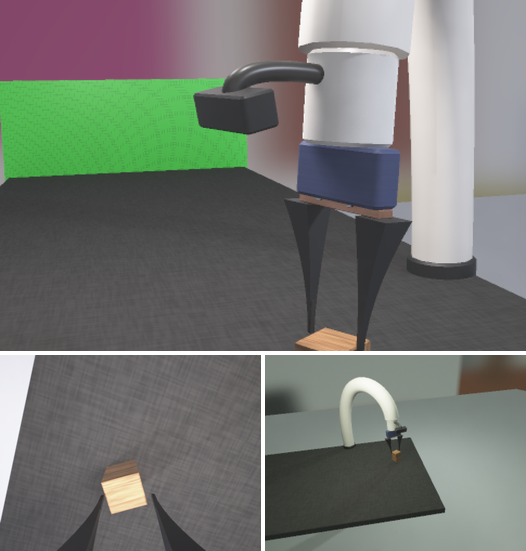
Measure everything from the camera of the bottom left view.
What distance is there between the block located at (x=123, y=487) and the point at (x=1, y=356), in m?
Around 1.057 meters, point to point.

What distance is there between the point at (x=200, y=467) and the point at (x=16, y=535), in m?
Around 0.288 meters, point to point.

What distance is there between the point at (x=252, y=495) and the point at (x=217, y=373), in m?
Around 0.185 meters, point to point.

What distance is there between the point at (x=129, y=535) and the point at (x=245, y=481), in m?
Around 0.193 meters, point to point.

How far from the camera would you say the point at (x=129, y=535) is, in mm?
The point at (x=129, y=535) sits about 247 millimeters away.

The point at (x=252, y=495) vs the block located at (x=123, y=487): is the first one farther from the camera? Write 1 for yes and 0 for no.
1

